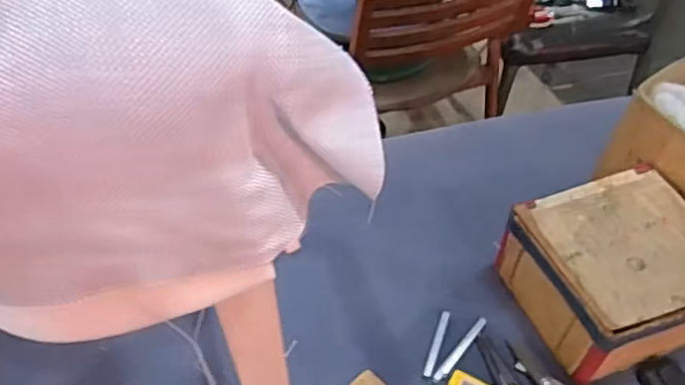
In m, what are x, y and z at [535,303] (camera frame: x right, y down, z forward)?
(0.261, 0.154, 0.877)

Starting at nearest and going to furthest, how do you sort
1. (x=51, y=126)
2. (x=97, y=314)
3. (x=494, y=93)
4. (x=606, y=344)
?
(x=51, y=126) < (x=97, y=314) < (x=606, y=344) < (x=494, y=93)

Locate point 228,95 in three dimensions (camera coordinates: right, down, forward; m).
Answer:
(-0.051, -0.043, 0.281)

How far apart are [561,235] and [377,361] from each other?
0.284 metres

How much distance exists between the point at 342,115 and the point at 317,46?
5.0 cm

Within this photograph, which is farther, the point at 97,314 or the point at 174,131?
the point at 97,314

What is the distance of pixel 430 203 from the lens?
1.049 metres

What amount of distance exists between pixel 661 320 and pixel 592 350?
0.270 feet

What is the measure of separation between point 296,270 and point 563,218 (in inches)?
13.93

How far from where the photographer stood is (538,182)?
1.123m

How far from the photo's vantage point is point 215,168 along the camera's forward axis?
0.295m

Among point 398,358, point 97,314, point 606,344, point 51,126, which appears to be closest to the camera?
point 51,126

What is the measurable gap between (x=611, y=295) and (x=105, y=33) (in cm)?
68.5

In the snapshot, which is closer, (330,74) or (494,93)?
(330,74)

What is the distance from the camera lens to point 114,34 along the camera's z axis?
10.07 inches

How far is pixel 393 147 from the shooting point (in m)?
1.036

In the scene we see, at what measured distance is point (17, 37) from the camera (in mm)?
241

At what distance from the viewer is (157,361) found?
2.638 feet

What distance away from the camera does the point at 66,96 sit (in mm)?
251

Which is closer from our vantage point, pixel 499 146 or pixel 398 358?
pixel 398 358

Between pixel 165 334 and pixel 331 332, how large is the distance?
220mm

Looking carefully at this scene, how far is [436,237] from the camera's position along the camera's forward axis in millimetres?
1019

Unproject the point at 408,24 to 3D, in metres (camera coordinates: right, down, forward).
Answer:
(0.148, -0.386, 1.524)
